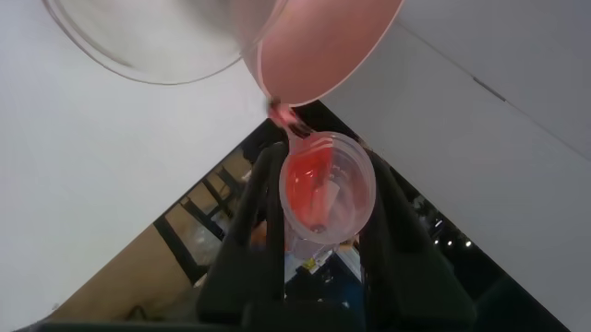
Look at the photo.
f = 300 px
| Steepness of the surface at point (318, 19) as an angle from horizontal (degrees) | 54 |
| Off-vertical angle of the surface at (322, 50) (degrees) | 17 |
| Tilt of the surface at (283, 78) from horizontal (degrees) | 76 |
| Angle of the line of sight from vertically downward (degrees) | 72 |
